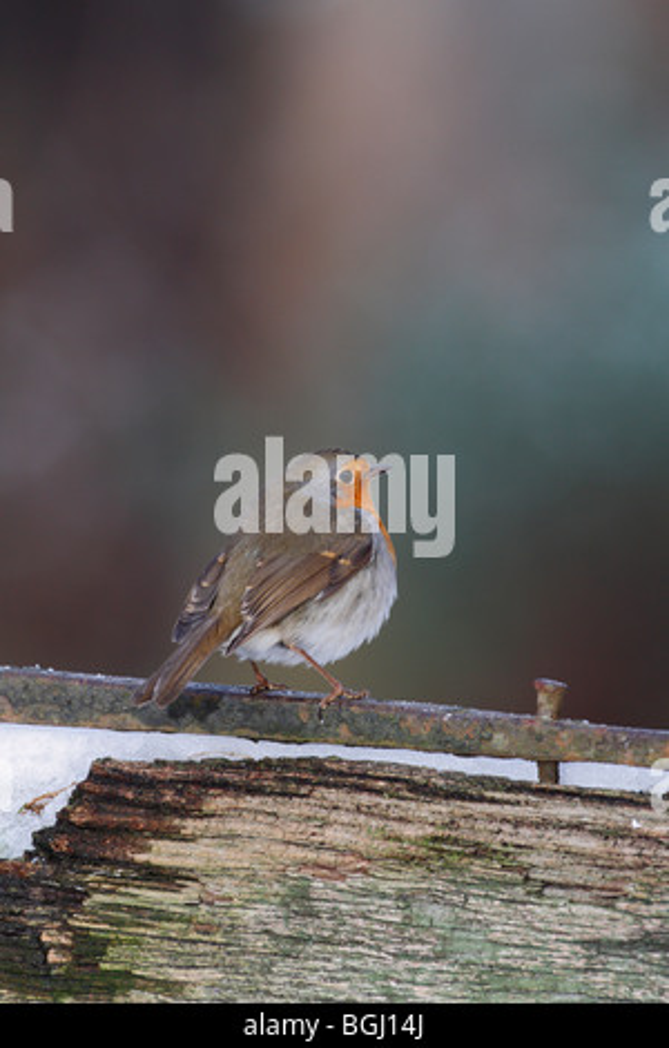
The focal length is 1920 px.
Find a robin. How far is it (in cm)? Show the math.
Pixel: (291, 589)
Endpoints: (137, 703), (382, 471)
Size in pixels = √((382 - 137)² + (703 - 471)²) = 337 px
Real size ≈ 12.5 cm
Depth = focal length × real size / size in pixels = 1920 × 12.5 / 337 = 71.2 cm
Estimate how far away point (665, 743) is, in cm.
52.9
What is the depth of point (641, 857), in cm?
52.1
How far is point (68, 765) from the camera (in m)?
0.547
